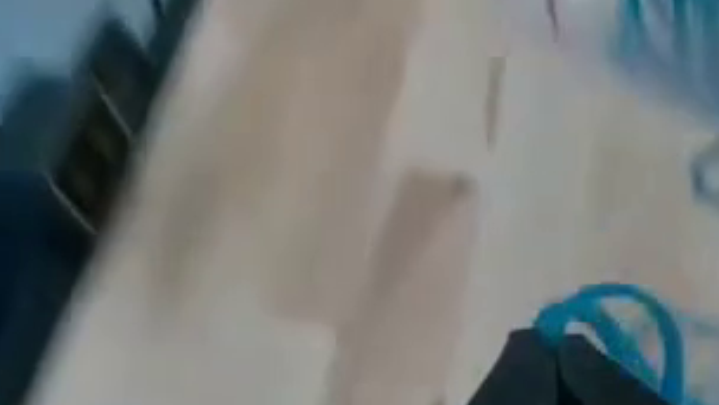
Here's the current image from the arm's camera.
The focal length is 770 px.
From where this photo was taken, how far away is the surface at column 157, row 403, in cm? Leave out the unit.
27.7
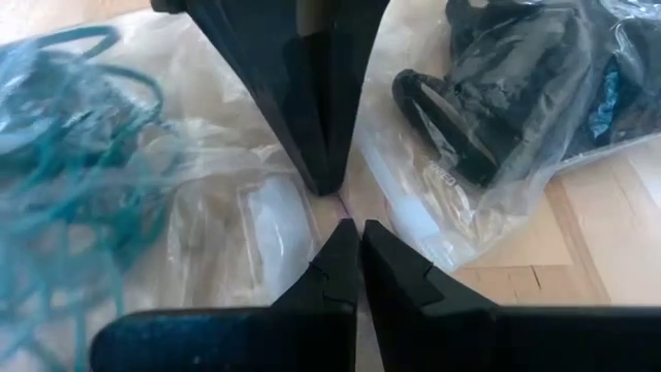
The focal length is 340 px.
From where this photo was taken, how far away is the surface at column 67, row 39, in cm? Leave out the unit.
14.5
